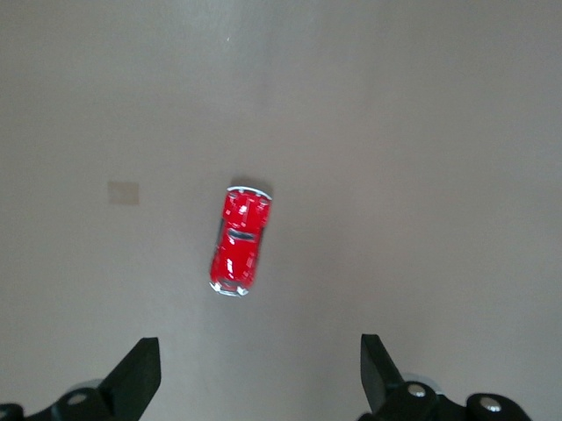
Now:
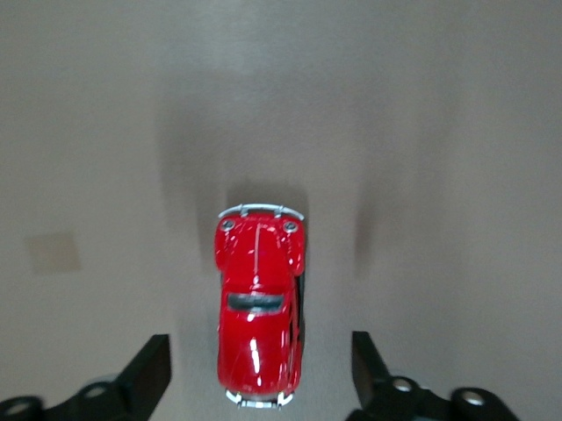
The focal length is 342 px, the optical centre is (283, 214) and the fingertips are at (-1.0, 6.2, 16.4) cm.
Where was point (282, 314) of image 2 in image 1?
[252, 243]
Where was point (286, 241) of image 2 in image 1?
[261, 209]
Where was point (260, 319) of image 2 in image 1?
[241, 244]
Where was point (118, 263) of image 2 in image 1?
[161, 204]
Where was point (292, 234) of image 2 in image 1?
[265, 206]
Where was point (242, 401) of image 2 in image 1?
[220, 290]
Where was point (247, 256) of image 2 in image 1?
[241, 213]
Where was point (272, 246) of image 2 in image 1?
[253, 211]
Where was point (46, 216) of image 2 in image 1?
[123, 171]
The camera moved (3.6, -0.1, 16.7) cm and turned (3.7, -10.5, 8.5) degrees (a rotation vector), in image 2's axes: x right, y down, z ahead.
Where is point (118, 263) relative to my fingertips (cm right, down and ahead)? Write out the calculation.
Same point in image 1: (161, 204)
Lens distortion: small
Corrected for the turn = (161, 204) rotated by (-3.7, 10.5, -8.5) degrees = (229, 239)
Shift in x = 229 − 118 = 111 px
Pixels from centre = 229 − 283 = -54 px
Depth = (focal length × move right − pixels from centre × move ahead) ÷ shift = (342 × 3.6 − (-54) × 16.7) ÷ 111 = (1231.2 − (-901.8)) ÷ 111 = 2133 ÷ 111 = 19.2 cm
Right of the camera = (x − centre x) × depth ÷ focal length = (118 − 283) × 19.2 ÷ 342 = -9.3 cm
Down from the camera = (y − centre y) × depth ÷ focal length = (263 − 214) × 19.2 ÷ 342 = 2.8 cm
From the fingertips = (right, down, depth) − fingertips = (-9.3, 2.8, 19.2) − (-1.0, 6.2, 16.4) = (-8.3, -3.4, 2.8) cm
If I closed now, would that point be between the fingertips? no
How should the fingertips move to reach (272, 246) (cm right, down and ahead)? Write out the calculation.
Same point in image 1: (253, 211)
Lens distortion: small
Corrected for the turn = (253, 211) rotated by (-3.7, 10.5, -8.5) degrees = (317, 233)
Shift in x = 317 − 272 = 45 px
Pixels from centre = 317 − 283 = 34 px
Depth = (focal length × move right − pixels from centre × move ahead) ÷ shift = (342 × 3.6 − 34 × 16.7) ÷ 45 = (1231.2 − 567.8) ÷ 45 = 663.4 ÷ 45 = 14.7 cm
Right of the camera = (x − centre x) × depth ÷ focal length = (272 − 283) × 14.7 ÷ 342 = -0.5 cm
Down from the camera = (y − centre y) × depth ÷ focal length = (246 − 214) × 14.7 ÷ 342 = 1.4 cm
From the fingertips = (right, down, depth) − fingertips = (-0.5, 1.4, 14.7) − (-1.0, 6.2, 16.4) = (0.5, -4.8, -1.7) cm
If I closed now, would that point be between the fingertips? no
